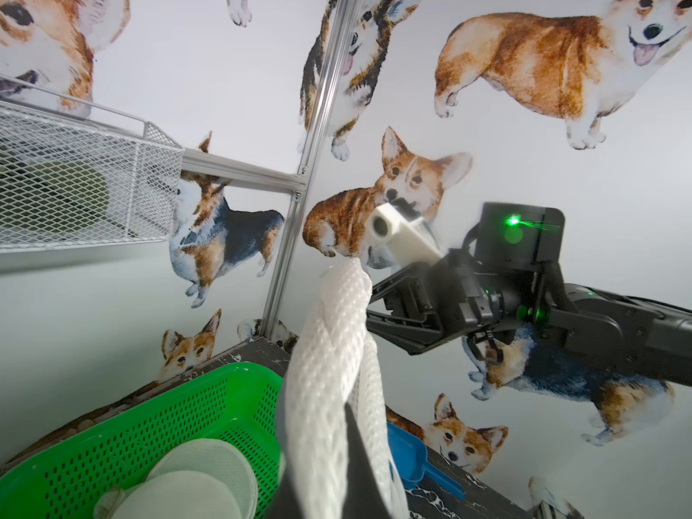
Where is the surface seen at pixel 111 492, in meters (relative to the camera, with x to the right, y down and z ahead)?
(-0.290, 0.269, 0.346)

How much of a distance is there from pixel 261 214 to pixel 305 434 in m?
0.658

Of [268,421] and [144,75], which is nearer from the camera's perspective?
[144,75]

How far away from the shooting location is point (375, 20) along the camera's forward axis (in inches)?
25.82

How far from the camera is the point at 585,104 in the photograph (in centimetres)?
53.5

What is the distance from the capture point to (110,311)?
0.440 metres

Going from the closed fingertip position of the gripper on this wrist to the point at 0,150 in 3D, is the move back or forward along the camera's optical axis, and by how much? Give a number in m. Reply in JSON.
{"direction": "forward", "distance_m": 0.097}

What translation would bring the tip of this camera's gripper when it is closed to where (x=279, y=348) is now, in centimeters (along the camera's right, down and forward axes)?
(-18.1, 18.0, 69.6)

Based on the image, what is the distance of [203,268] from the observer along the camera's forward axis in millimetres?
579

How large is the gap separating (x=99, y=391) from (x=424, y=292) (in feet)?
1.813

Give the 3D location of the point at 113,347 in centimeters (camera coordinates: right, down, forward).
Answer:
(-38.8, 13.8, 46.4)

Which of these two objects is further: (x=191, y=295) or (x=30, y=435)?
(x=191, y=295)

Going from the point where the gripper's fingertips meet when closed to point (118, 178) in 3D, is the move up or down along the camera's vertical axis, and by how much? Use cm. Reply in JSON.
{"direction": "up", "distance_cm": 12.4}

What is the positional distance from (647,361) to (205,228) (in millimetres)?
618

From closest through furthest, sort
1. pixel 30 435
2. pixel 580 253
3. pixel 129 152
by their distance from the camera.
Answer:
pixel 129 152
pixel 30 435
pixel 580 253

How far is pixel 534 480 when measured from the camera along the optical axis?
637 millimetres

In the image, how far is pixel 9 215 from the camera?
214 millimetres

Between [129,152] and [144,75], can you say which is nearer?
[129,152]

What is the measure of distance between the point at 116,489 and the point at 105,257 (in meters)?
0.285

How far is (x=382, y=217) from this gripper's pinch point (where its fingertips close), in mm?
218

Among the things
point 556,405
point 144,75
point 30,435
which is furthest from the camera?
point 556,405

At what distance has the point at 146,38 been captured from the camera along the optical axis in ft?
1.167

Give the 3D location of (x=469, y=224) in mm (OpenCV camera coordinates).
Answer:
(261, -70, 634)

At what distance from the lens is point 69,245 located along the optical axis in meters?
0.252

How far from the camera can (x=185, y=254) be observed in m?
0.530

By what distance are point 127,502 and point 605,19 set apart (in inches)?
38.16

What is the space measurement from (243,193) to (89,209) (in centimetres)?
35.6
